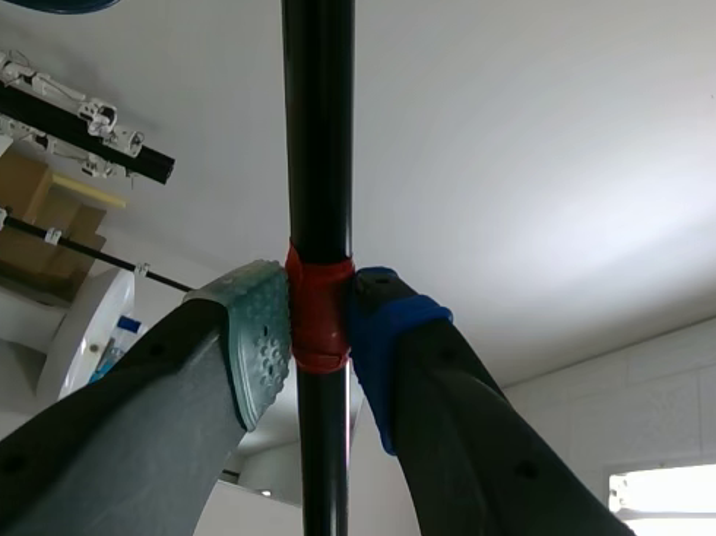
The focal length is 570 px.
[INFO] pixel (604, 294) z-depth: 1997 millimeters
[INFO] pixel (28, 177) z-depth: 2109 millimeters
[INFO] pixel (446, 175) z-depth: 1680 millimeters
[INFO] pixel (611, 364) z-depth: 2311 millimeters
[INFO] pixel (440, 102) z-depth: 1449 millimeters
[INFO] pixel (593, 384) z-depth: 2365 millimeters
